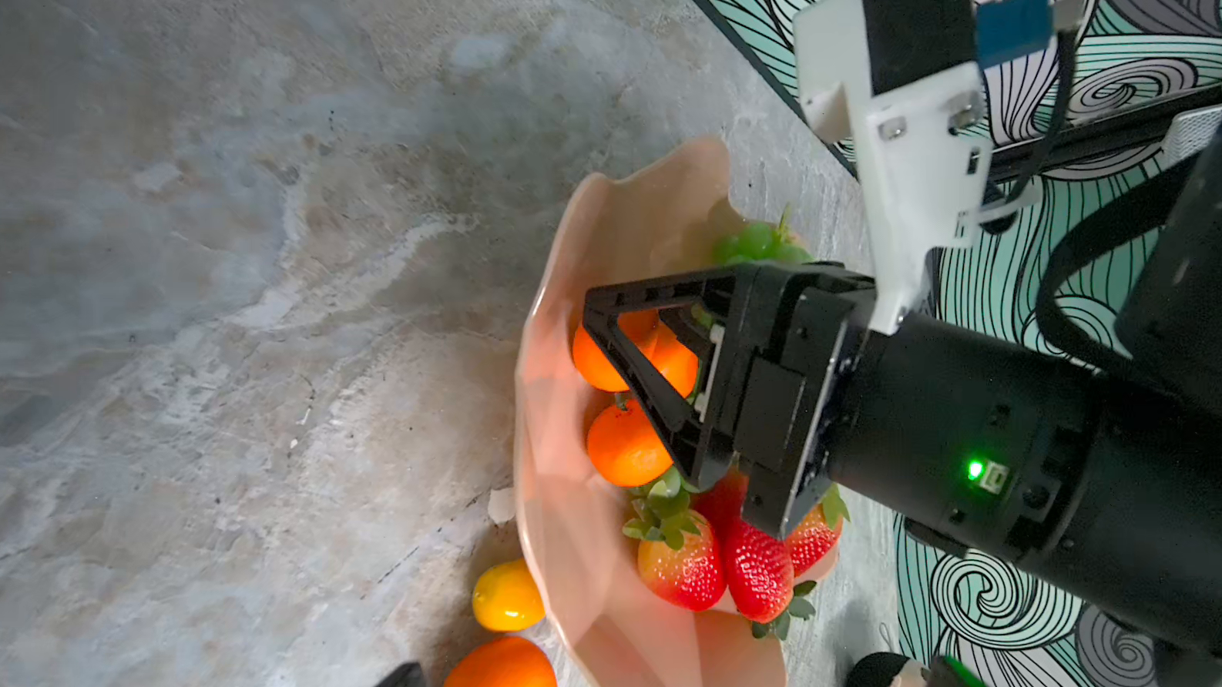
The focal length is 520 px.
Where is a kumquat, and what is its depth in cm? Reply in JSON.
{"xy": [508, 594], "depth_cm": 19.9}
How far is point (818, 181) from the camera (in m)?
0.524
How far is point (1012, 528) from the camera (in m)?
0.133
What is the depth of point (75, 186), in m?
0.129
